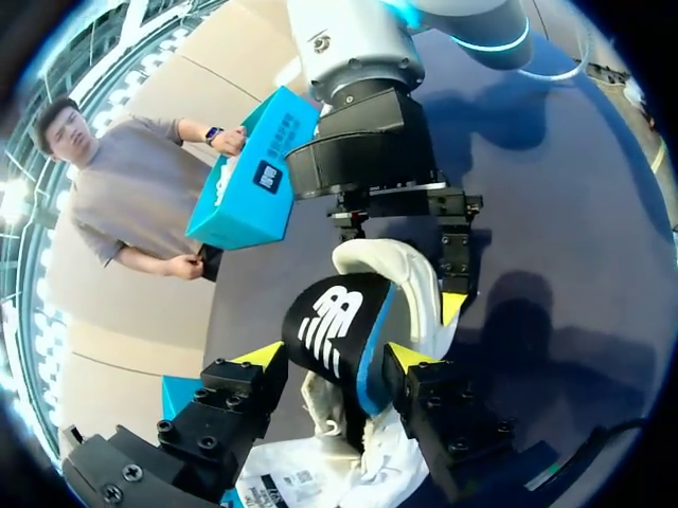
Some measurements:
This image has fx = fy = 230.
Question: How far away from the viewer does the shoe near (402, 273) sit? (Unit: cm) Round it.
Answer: ~13 cm

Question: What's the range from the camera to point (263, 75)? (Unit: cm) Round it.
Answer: ~160 cm

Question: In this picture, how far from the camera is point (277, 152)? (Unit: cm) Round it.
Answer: ~41 cm

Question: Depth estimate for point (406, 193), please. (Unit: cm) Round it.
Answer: ~14 cm

